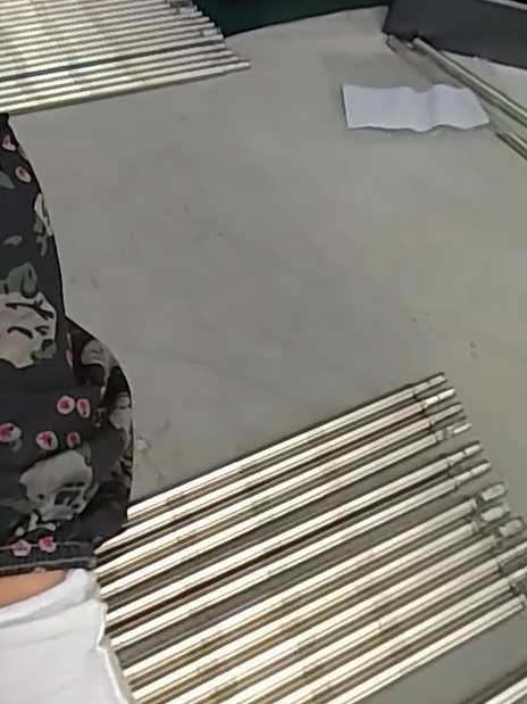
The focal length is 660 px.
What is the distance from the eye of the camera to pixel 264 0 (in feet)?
1.618

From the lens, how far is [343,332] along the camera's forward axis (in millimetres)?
347

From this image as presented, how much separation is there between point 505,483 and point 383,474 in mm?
56

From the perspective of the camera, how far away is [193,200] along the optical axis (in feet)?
1.258

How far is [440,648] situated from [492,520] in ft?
0.195

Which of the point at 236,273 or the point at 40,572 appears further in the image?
the point at 236,273

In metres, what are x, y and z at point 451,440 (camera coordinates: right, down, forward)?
(0.087, 0.040, 0.324)

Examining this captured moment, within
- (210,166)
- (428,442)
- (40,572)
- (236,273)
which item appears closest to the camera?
(40,572)

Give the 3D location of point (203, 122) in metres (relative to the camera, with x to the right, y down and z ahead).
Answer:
(-0.040, -0.156, 0.430)

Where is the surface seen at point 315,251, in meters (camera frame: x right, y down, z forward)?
(0.029, -0.057, 0.371)

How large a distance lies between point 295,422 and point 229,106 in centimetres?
23.8

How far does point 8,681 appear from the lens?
0.206 m

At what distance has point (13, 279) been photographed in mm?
232

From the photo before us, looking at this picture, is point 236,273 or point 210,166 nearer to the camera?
point 236,273

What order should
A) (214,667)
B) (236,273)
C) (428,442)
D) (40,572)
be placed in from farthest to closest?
(236,273) > (428,442) > (214,667) > (40,572)

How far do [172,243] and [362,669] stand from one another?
223 millimetres

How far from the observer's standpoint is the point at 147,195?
38.4 cm

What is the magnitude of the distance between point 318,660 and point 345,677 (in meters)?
0.011

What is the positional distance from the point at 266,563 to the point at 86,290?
0.163 m

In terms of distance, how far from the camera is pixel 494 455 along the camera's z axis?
0.324 meters

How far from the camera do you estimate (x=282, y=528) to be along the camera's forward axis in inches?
11.48

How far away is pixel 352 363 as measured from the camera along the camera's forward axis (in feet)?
1.107

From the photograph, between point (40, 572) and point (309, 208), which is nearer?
point (40, 572)
